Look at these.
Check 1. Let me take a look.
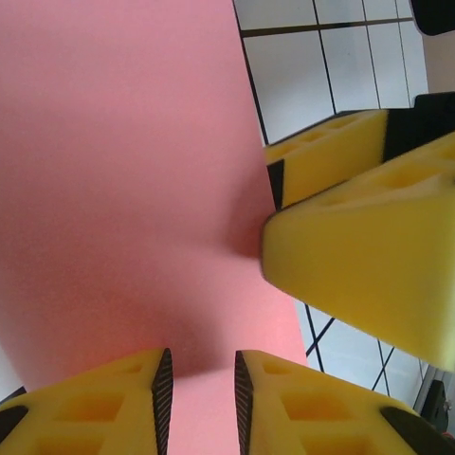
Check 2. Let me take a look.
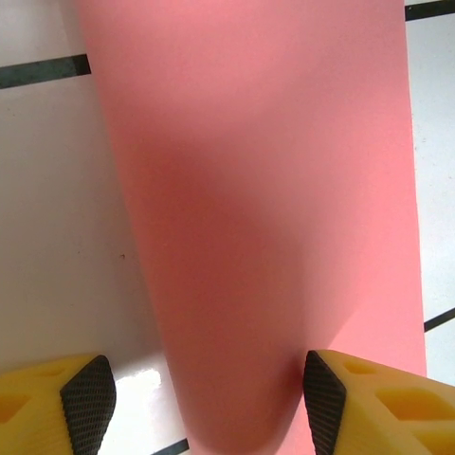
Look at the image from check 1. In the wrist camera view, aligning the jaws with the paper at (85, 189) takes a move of 2.8 cm left and 4.2 cm up.
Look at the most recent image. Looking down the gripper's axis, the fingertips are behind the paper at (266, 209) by 2.0 cm.
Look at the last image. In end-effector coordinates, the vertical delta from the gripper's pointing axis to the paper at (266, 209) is 3.4 cm up.
